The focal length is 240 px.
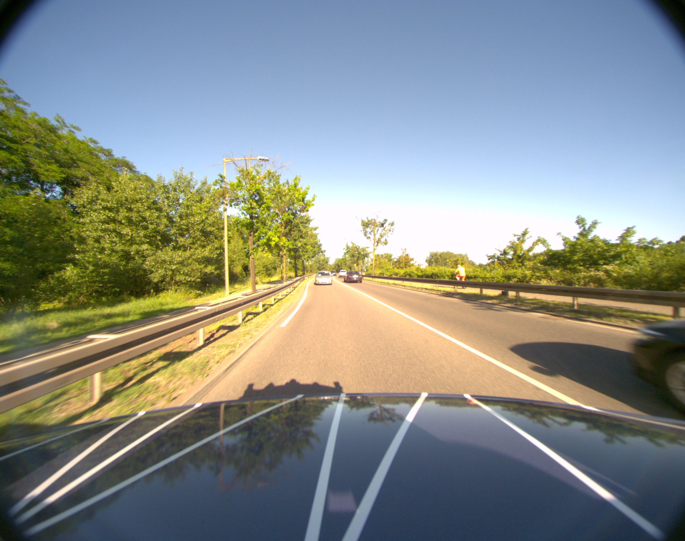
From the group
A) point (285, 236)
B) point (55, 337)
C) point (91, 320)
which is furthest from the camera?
point (285, 236)

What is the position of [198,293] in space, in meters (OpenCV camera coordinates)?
(-8.31, 1.17, 13.73)

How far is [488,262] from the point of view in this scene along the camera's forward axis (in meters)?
17.3

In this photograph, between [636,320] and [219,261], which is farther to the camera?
[219,261]

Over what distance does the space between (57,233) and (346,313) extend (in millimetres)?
10446

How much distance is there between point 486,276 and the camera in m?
17.2

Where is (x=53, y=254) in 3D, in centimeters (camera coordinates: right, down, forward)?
(-1056, -68, 876)

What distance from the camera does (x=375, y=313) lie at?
886 centimetres

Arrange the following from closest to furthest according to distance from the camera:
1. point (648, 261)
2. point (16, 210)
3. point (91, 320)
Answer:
point (91, 320) < point (648, 261) < point (16, 210)

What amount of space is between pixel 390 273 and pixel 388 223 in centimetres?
902

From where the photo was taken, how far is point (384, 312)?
8.98 metres

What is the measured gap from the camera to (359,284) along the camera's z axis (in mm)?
25735

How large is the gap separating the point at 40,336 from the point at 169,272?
7.79 metres

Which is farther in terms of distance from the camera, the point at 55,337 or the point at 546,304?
the point at 546,304

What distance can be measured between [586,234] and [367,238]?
76.5ft

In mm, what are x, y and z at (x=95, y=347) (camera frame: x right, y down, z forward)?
(-5401, 1608, 5219)

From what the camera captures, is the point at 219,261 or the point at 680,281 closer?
the point at 680,281

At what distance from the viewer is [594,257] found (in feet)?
39.4

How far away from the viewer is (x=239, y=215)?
8173mm

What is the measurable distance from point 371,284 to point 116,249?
19.6 meters

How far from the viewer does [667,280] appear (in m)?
8.46

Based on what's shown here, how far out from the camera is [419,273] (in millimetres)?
27127

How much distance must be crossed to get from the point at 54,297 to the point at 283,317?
8077mm
